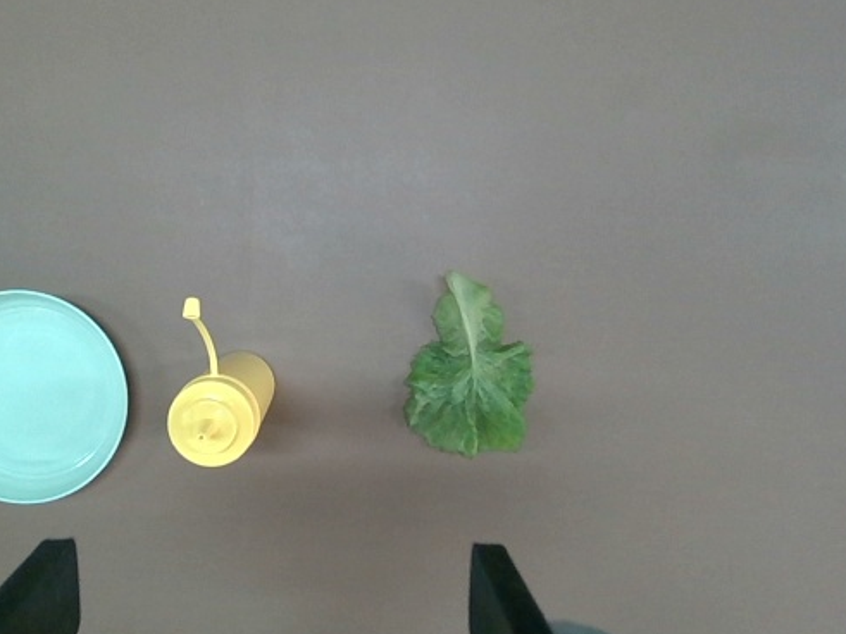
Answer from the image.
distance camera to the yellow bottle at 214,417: 45.2 cm.
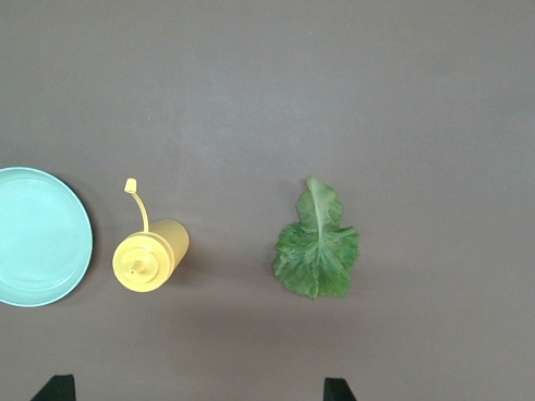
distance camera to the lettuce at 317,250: 58.4 cm.
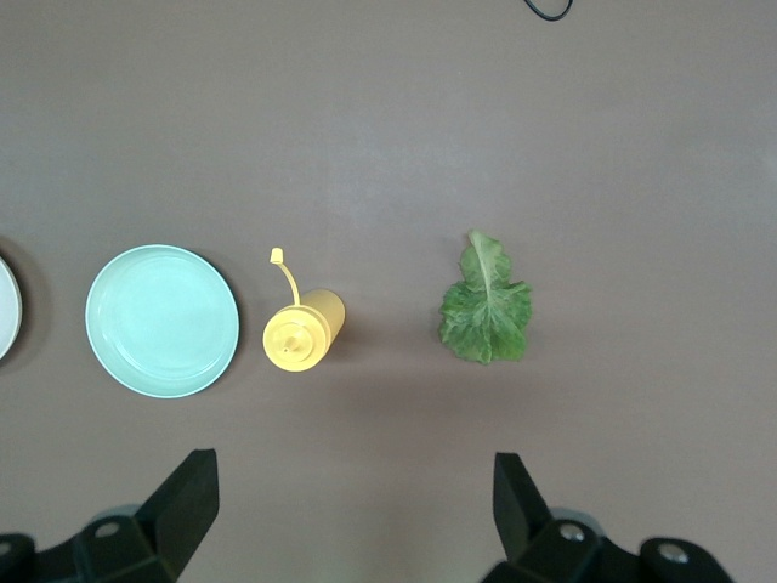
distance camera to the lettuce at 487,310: 59.1 cm.
